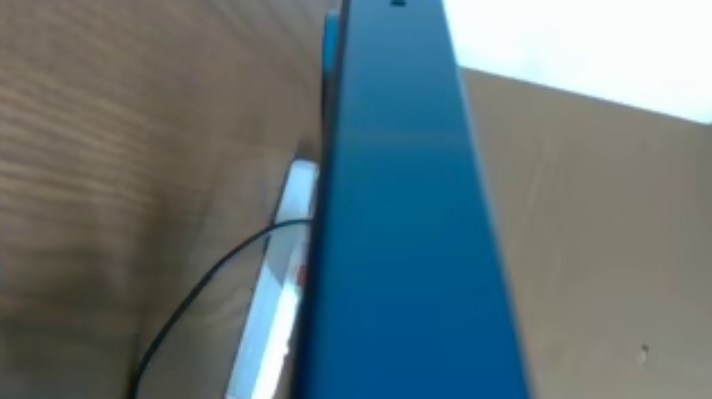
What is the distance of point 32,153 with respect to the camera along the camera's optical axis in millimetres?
311

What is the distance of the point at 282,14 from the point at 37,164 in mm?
236

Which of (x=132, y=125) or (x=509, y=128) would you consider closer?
(x=132, y=125)

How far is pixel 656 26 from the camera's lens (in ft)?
2.262

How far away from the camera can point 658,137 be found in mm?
927

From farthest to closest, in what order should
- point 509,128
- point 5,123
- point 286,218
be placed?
point 509,128, point 286,218, point 5,123

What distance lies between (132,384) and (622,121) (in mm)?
722

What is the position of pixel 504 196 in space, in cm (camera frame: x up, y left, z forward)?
(0.3, -19.5, 97.0)

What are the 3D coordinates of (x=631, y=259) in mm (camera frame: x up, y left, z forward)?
(-76, -346, 913)

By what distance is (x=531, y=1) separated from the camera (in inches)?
28.42

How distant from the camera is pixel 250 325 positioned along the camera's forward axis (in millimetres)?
588

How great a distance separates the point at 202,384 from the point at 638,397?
1.934ft

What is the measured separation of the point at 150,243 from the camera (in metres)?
0.421

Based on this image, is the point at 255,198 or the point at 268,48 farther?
the point at 255,198

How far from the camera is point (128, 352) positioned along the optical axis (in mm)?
427

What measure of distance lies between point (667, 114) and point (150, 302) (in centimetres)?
72.9

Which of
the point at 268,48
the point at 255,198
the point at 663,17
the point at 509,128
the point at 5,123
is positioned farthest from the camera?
the point at 509,128

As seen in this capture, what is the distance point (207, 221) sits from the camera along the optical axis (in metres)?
0.480

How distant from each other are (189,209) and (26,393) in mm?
149

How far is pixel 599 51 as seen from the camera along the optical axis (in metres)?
0.800

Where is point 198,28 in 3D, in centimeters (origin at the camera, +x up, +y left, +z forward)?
(9.2, 8.5, 41.1)

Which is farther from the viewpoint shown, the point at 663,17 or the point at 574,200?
the point at 574,200

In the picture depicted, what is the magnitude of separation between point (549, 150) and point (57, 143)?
744 mm
